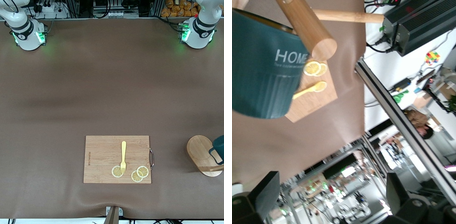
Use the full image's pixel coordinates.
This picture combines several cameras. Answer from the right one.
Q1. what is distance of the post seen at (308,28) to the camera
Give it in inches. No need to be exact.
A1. around 6 inches

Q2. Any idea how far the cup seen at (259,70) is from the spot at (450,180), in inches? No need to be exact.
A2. around 23 inches

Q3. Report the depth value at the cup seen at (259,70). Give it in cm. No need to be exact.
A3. around 17 centimetres

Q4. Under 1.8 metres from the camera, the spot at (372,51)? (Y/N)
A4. Y

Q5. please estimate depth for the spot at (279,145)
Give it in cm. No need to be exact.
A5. around 100 centimetres

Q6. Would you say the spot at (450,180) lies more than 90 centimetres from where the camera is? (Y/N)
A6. N

